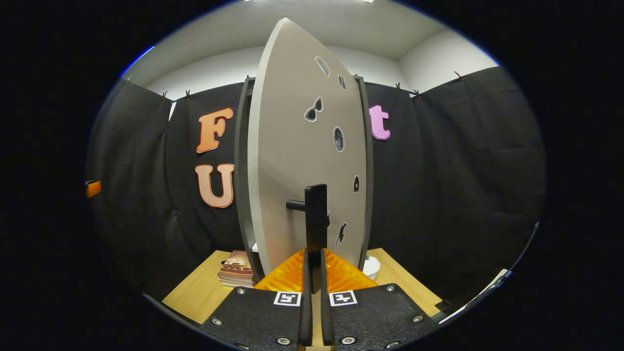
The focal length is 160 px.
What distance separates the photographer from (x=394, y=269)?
66.0 centimetres

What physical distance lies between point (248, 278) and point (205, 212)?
591mm

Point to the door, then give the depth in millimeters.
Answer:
(297, 161), 162 millimeters

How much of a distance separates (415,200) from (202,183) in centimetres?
144.4

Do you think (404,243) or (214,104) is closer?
(214,104)

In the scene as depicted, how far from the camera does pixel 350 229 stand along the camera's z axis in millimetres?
315

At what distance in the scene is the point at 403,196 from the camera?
3.088 ft

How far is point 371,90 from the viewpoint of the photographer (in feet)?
2.978

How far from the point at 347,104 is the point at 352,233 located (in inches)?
12.92

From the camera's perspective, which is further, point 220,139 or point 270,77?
point 220,139

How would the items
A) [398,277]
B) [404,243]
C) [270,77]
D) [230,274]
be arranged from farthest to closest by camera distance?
[404,243], [398,277], [230,274], [270,77]

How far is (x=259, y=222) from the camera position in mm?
121

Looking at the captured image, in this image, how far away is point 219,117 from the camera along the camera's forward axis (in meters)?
0.805

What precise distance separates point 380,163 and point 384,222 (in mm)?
450

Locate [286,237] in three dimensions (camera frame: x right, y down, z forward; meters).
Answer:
(-0.026, 0.066, 0.144)

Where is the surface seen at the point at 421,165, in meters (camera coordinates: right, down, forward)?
(0.795, -0.111, 0.943)

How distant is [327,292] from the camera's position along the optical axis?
0.068 m

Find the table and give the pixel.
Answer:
(195, 292)

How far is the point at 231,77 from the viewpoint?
37.38 inches
